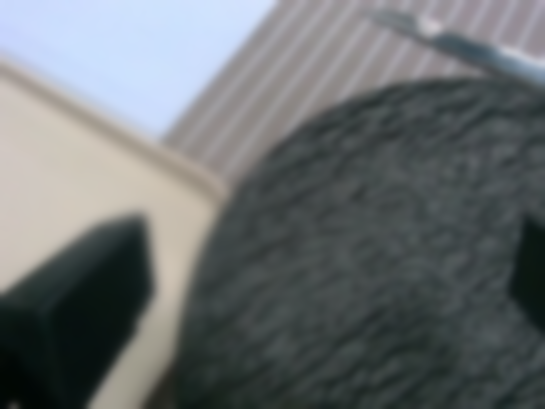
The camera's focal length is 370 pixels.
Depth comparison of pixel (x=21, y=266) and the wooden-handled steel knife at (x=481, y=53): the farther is the wooden-handled steel knife at (x=481, y=53).
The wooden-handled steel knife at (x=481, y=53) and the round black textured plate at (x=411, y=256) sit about twelve centimetres from each other.
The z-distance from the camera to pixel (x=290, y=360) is twelve centimetres.
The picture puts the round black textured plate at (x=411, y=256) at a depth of thirteen centimetres.
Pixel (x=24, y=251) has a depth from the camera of sixteen centimetres.
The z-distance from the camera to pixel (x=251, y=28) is twenty centimetres.
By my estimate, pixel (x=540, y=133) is fourteen centimetres from the camera.
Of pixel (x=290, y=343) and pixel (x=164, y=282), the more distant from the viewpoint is pixel (x=164, y=282).
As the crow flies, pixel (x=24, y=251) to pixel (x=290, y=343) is twelve centimetres.
